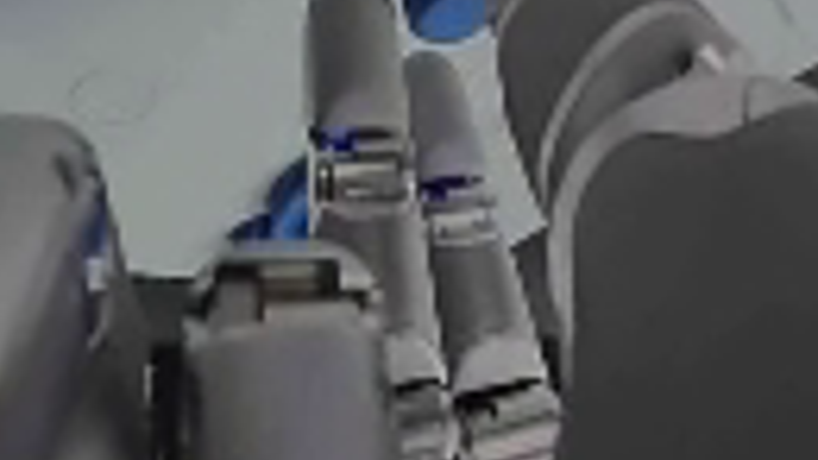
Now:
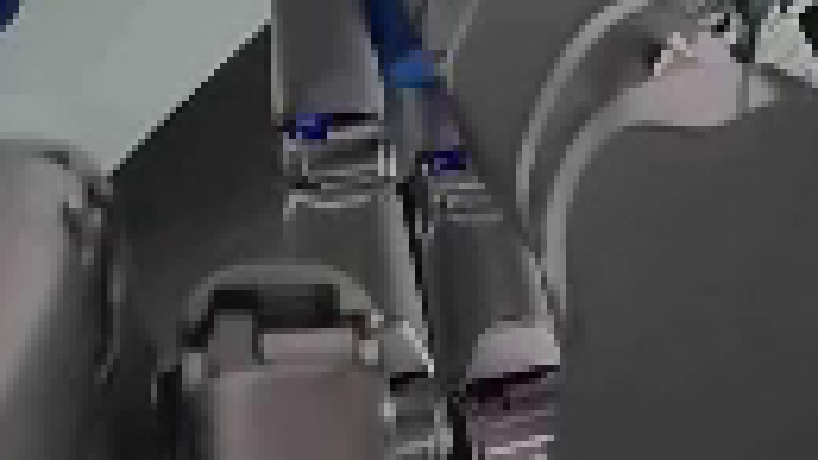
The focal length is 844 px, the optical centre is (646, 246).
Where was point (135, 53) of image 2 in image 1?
out of view
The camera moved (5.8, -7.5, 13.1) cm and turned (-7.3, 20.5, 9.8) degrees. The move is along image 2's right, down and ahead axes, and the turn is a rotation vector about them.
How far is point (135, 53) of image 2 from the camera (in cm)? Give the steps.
In image 1: out of view, so can't triangulate
Estimated depth: about 17.4 cm
